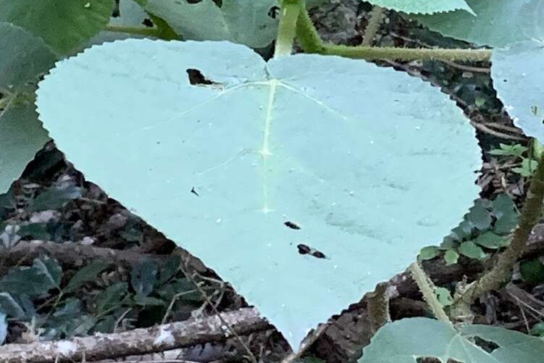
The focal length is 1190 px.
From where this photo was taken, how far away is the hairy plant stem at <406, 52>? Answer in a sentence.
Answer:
From the lens, the hairy plant stem at <406, 52> is about 78.2 cm away.
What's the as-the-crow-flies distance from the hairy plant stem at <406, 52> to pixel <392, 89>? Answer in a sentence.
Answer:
In the real scene, the hairy plant stem at <406, 52> and pixel <392, 89> are separated by 12.0 cm, point to point.
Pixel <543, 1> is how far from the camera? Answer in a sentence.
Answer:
Pixel <543, 1> appears at a camera distance of 73.0 cm.
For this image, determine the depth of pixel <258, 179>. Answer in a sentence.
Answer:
Pixel <258, 179> lies at roughly 61.0 cm from the camera.
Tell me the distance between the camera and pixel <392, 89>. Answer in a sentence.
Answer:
The distance between the camera and pixel <392, 89> comes out to 66.8 cm.
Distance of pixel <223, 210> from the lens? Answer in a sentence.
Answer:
The scene depth at pixel <223, 210> is 59.2 cm.
